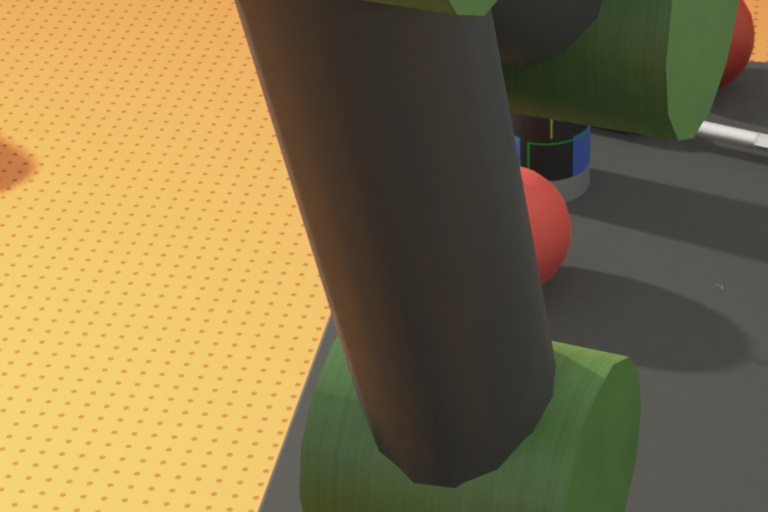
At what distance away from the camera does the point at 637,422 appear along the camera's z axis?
0.810 m

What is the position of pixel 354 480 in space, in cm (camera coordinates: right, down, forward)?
(-1.1, 8.2, 76.4)

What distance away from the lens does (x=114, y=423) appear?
227.8 centimetres

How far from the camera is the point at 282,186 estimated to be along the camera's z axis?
2.704 meters

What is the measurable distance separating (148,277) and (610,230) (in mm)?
1453

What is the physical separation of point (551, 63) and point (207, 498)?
152.7 cm

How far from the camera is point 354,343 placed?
703mm

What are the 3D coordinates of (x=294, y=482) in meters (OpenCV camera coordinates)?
(-0.041, 0.104, 0.958)

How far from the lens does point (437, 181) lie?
0.626 meters

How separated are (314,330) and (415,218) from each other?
1785 millimetres

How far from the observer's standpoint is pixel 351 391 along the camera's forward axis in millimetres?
766

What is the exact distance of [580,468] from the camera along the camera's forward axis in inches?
29.25

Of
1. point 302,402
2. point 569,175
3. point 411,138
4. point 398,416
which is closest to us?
point 411,138

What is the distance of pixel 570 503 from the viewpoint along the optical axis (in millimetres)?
739

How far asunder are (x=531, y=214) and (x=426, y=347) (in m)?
0.371

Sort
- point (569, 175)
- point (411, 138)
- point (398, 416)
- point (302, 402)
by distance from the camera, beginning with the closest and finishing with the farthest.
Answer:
point (411, 138) → point (398, 416) → point (302, 402) → point (569, 175)

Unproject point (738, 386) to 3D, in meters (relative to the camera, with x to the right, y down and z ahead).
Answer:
(0.172, 0.063, 1.008)

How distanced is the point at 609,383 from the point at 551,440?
0.119 ft

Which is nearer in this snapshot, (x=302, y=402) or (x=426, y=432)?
(x=426, y=432)

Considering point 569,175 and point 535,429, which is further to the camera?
point 569,175

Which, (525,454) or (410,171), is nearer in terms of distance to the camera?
(410,171)

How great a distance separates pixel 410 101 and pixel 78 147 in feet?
7.405

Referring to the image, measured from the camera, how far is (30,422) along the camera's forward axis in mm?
2287
